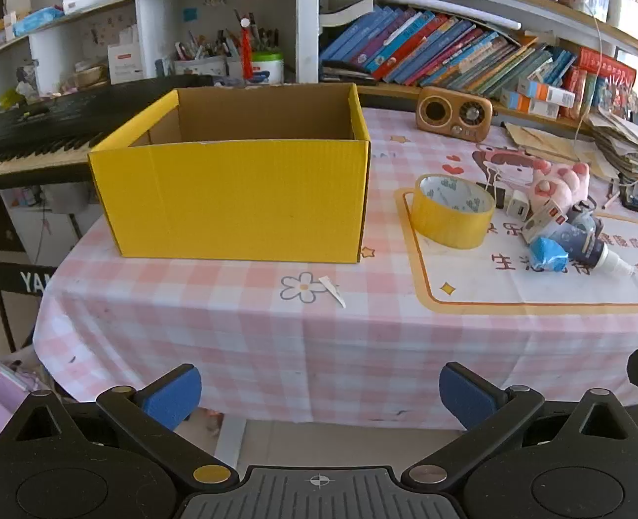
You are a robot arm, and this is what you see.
* **the yellow box at (232, 201) / the spot at pixel (407, 291) distance:** 17 cm
* **lens-to-yellow box at (232, 201) distance:** 30 cm
* **farther item, the spot at pixel (536, 201) vs the spot at pixel (407, 291):** The spot at pixel (536, 201)
* **the spot at pixel (124, 320) range from camera:** 32 cm
* **camera-to-spot at pixel (223, 202) distance:** 30 cm
* **the spot at pixel (557, 152)/the spot at pixel (379, 87) farther from lens:** The spot at pixel (379, 87)
